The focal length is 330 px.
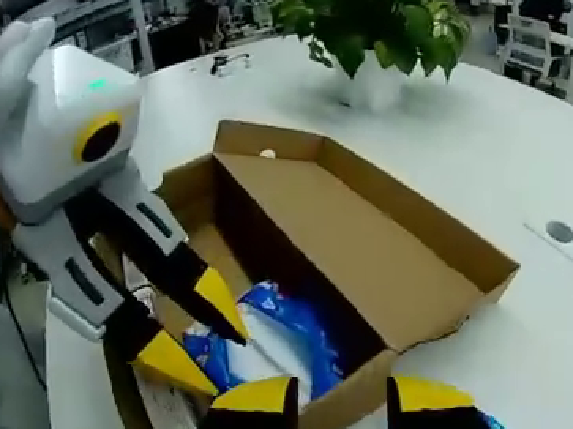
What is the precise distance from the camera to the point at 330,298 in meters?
0.205

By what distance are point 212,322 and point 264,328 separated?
0.170ft

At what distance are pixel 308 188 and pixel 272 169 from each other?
49mm

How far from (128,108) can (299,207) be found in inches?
7.33

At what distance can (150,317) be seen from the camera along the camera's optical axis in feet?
0.509

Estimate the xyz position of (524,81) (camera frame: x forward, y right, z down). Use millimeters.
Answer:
(2485, 2291, -1394)

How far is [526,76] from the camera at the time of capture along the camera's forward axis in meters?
2.430

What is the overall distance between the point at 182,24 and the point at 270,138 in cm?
291.5

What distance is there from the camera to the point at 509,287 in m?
0.261

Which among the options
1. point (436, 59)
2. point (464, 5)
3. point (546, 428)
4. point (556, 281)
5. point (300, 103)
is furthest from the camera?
point (464, 5)

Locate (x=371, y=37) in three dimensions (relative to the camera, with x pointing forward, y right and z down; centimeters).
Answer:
(49.7, 13.3, -30.6)

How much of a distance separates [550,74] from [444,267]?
125.03 inches

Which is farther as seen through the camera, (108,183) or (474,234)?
(474,234)

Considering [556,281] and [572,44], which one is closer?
[556,281]

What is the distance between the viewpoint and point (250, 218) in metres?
0.305

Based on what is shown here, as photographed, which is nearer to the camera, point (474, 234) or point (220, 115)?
point (474, 234)

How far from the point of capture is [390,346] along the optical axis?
15.8 cm

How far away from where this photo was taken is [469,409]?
64 millimetres

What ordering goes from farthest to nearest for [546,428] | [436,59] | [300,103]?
[300,103] → [436,59] → [546,428]

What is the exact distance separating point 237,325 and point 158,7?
663.6 centimetres

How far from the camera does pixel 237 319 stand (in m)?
0.188

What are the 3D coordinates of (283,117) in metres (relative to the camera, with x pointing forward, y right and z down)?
(0.648, -0.010, -0.194)

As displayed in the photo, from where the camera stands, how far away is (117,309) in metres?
0.144
